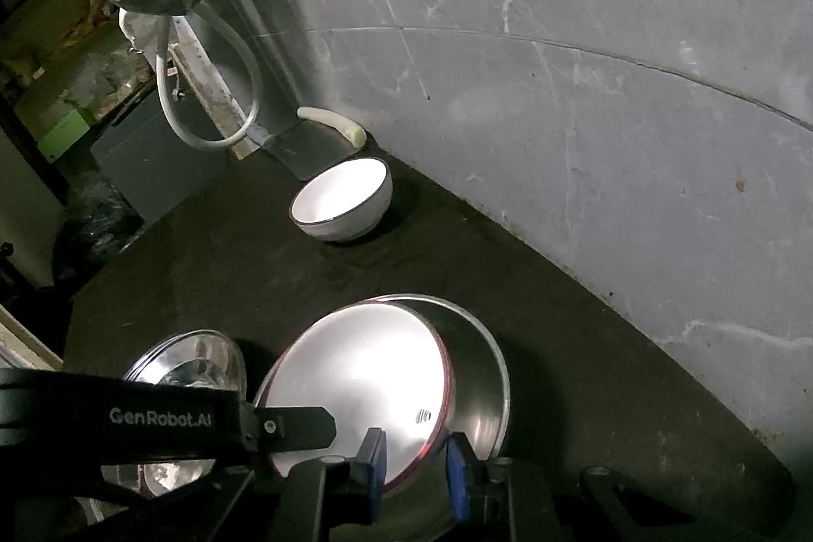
- Is the strip of image to the left of the white tube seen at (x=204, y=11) wider than the strip to its right?
- No
- A puck slides from the white tube horizontally toward the right border of the image. Will it go over the image's central vertical line?
- Yes
